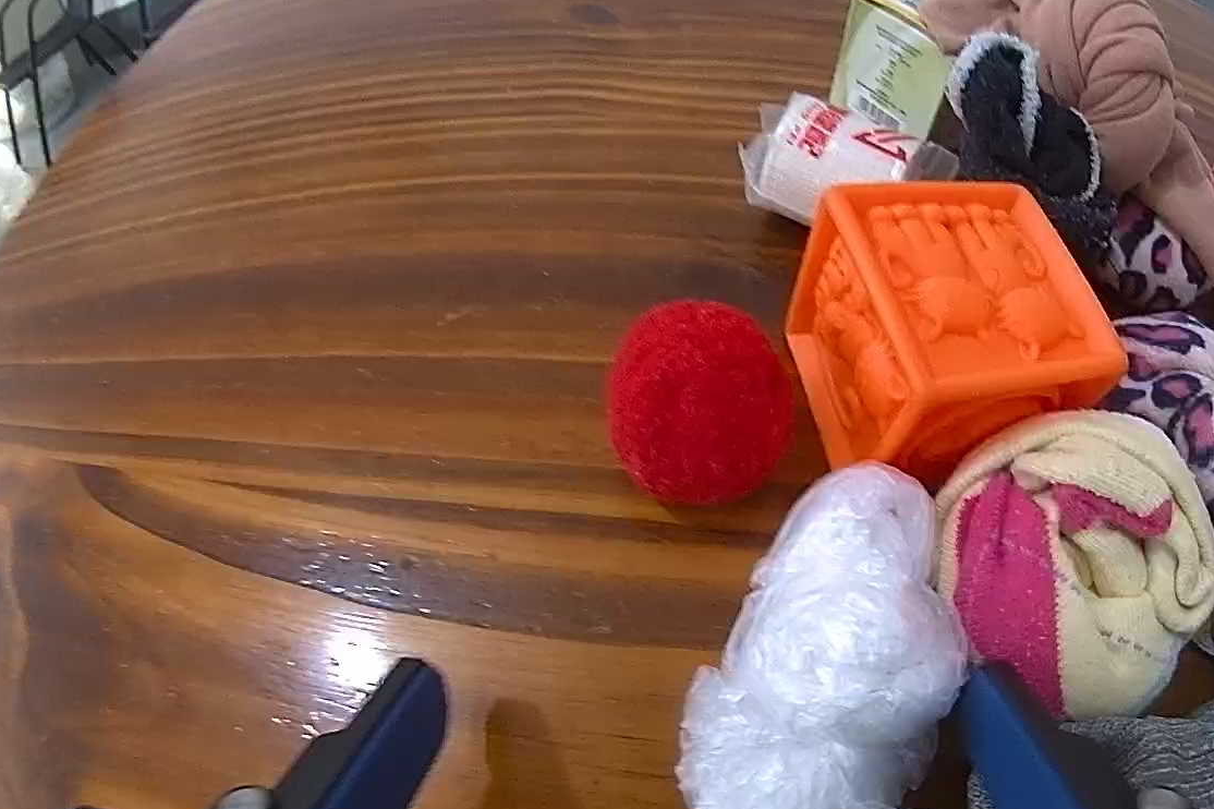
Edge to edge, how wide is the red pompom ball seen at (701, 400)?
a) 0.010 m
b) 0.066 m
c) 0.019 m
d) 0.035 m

d

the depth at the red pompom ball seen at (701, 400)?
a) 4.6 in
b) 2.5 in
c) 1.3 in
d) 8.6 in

a

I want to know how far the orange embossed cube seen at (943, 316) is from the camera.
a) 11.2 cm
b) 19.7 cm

a

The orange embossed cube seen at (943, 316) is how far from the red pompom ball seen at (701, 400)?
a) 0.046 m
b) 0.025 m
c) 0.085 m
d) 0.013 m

a

